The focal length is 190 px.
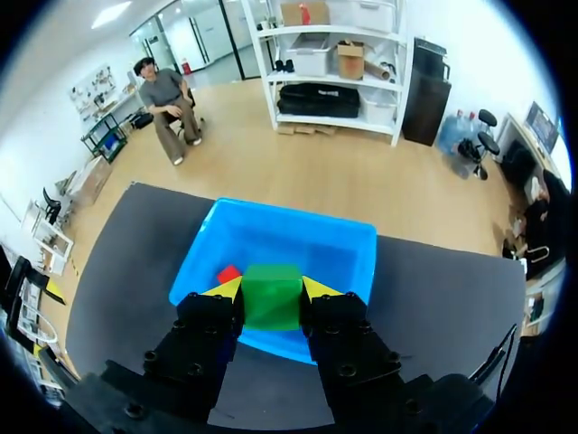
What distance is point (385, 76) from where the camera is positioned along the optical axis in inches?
37.93

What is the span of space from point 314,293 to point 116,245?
0.500m

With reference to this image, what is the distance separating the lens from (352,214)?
110.8cm

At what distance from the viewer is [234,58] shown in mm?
2690

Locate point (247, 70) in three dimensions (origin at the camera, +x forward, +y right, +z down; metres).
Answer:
(2.643, -0.547, -2.420)

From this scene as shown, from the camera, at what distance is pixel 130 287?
0.282 m

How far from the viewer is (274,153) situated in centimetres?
152.5

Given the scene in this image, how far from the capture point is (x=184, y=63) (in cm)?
257.8

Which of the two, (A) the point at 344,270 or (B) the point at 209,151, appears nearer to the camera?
(A) the point at 344,270

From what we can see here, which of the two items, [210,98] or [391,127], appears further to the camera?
[210,98]

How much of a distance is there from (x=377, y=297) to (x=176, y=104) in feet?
6.784

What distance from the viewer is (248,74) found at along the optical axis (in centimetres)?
268.8

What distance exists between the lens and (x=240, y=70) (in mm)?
2598

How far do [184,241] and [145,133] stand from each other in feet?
10.877

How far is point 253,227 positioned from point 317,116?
58.78 inches

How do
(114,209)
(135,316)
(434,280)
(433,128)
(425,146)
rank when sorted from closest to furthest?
1. (434,280)
2. (135,316)
3. (114,209)
4. (433,128)
5. (425,146)

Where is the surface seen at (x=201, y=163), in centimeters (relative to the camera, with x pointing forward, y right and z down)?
(163.2, -70.7, -43.7)

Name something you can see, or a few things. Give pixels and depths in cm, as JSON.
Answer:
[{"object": "green cube", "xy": [272, 295], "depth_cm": 9.7}, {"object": "box", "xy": [354, 248], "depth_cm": 25.8}, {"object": "red cube", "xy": [228, 273], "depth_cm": 24.7}]
